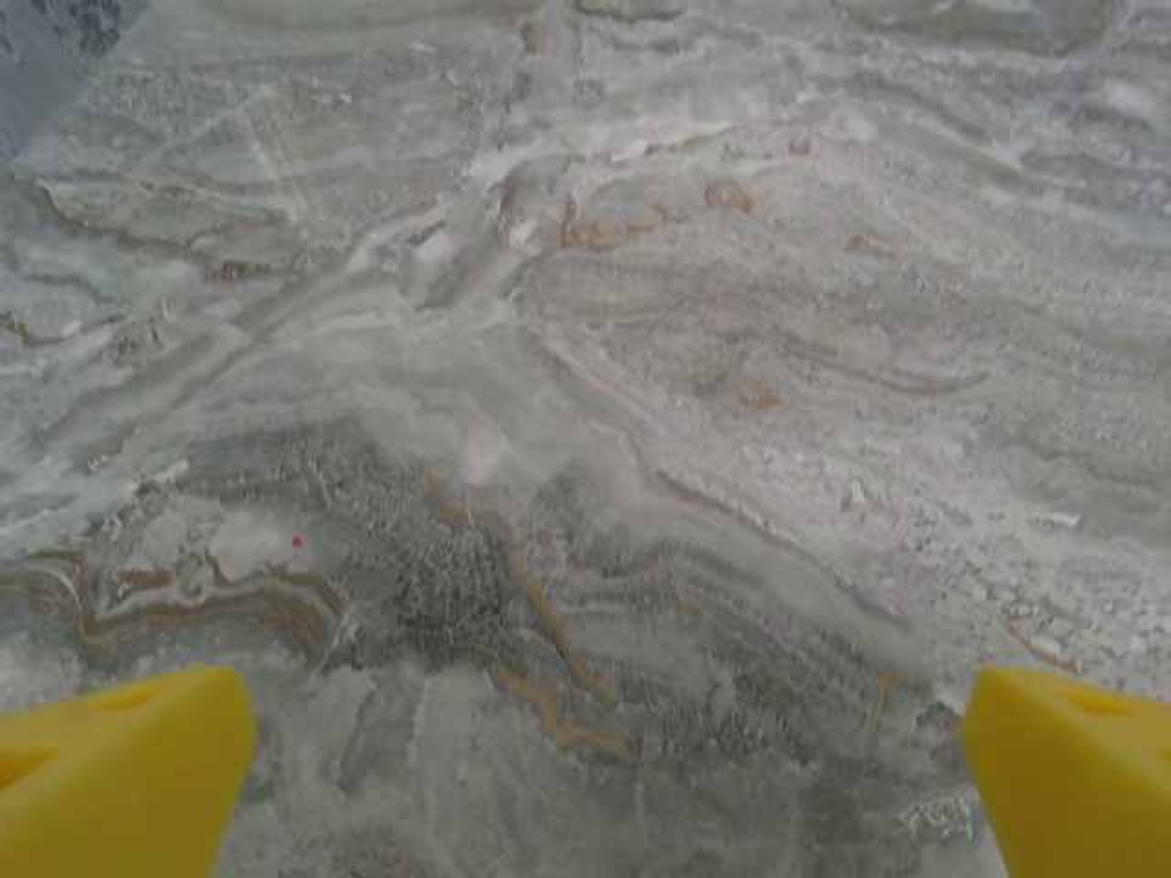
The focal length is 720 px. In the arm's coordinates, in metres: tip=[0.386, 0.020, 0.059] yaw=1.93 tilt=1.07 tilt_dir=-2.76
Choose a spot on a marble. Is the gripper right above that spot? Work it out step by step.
Marble: pixel (608, 394)
Where the gripper would land: (612, 777)
Offset right in the picture: about 0.000 m
Offset up in the picture: about 0.085 m
Picture right, in the arm's axes = (cos(yaw), sin(yaw)) = (cos(1.93), sin(1.93)) = (-0.352, 0.936)
Picture up, in the arm's axes = (-sin(yaw), cos(yaw)) = (-0.936, -0.352)
Move = offset right * picture right + offset up * picture up = 0.000 * (-0.352, 0.936) + 0.085 * (-0.936, -0.352) = (-0.080, -0.030) m
Goal = tip + move = (0.386, 0.020) + (-0.080, -0.030) = (0.306, -0.010) m
Length of the move = sqrt((-0.080)^2 + (-0.030)^2) = 0.085 m
Lined up (within 0.02 m)? 0.085 >= 0.02, so no
